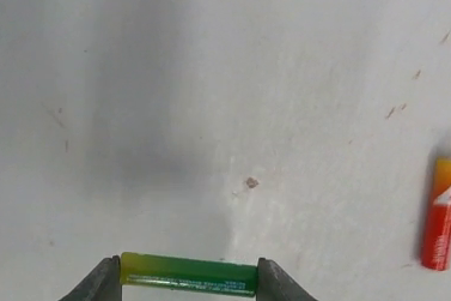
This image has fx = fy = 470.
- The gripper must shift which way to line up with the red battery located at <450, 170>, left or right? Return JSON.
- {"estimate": "right"}
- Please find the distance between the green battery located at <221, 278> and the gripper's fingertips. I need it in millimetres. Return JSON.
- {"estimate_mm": 14}
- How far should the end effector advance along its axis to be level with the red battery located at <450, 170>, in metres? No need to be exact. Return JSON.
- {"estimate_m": 0.04}
